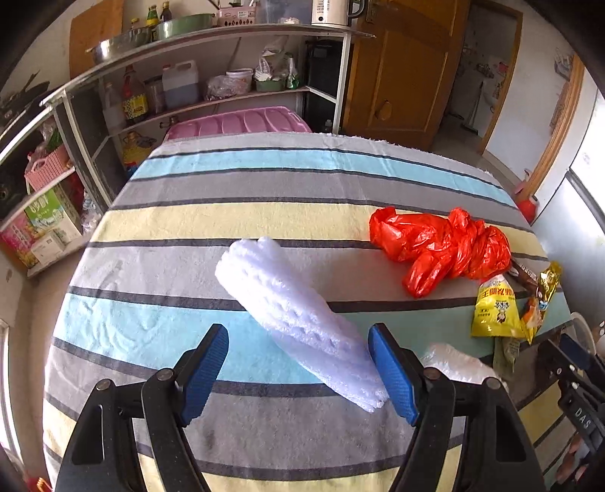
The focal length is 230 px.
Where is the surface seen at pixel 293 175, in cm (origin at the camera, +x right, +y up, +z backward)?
(-0.6, 9.3, -22.9)

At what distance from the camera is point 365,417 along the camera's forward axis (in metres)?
0.107

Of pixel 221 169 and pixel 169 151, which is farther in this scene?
pixel 169 151

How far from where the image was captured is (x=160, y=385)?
0.063m

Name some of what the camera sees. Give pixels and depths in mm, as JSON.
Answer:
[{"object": "knobbly white foam sleeve", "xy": [298, 323], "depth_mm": 110}, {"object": "crinkled red bag", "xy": [440, 246], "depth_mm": 137}]

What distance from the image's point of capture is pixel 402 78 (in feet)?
2.714

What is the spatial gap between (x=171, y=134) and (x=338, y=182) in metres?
0.859

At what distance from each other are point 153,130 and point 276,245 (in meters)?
1.131

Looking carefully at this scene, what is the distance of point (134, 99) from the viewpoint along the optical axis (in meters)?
0.592

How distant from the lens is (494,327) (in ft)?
0.401

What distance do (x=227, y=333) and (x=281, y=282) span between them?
0.040 metres

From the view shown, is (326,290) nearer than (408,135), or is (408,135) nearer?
(326,290)

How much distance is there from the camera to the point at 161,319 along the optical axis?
132mm

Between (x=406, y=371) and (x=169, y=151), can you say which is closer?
(x=406, y=371)

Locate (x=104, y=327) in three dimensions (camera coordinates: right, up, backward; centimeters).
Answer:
(-14.4, -4.6, -12.2)

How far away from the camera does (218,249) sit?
0.169 metres

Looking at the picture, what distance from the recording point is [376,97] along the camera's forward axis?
0.901 meters

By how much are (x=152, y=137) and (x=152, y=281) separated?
1085 millimetres
